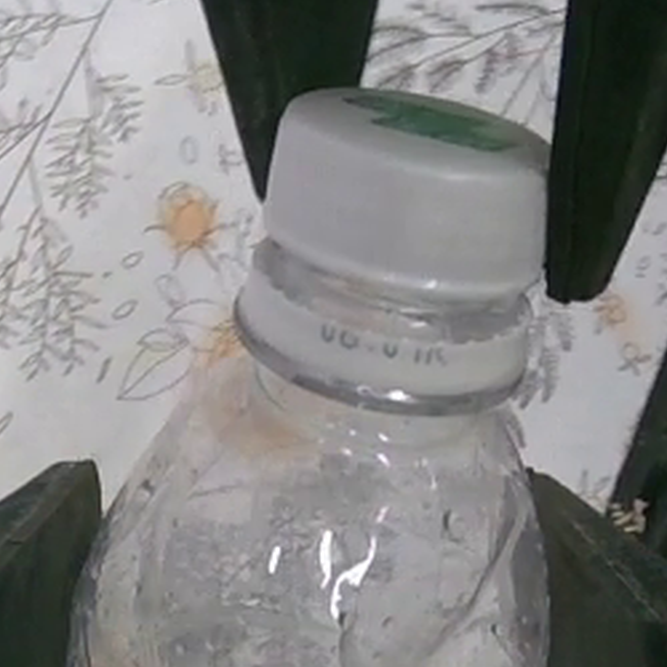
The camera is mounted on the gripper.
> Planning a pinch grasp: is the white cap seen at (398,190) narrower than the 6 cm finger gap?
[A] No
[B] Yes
[B] Yes
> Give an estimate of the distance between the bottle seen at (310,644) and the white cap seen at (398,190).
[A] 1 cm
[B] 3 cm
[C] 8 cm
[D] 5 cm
[D] 5 cm
